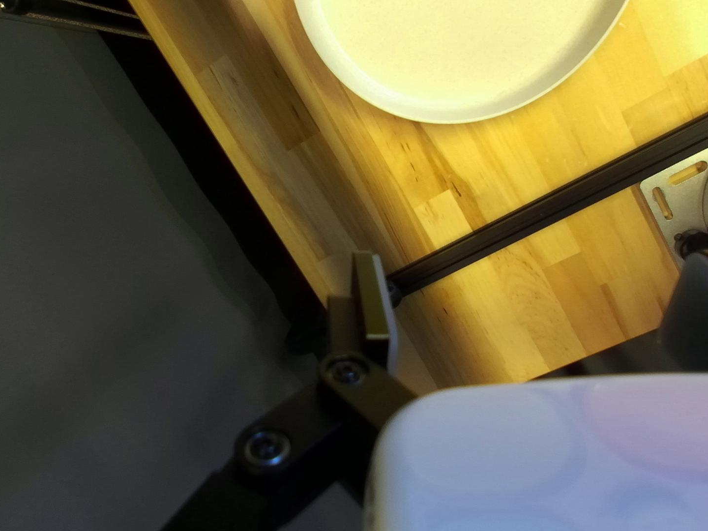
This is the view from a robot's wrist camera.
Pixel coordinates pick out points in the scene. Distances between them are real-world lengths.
Measured point to point, point (x=174, y=38) and point (x=524, y=281) are 0.371m apart.
Between point (x=380, y=447) and point (x=174, y=38), the nearer to the camera turns out to be point (x=380, y=447).
From the viewpoint of this photo, point (x=692, y=25) is 0.410m away.
The distance of point (x=539, y=92) from point (x=676, y=491) is about 0.400m.
Given point (x=676, y=491) and point (x=186, y=399), the farther one from the lens is point (x=186, y=399).
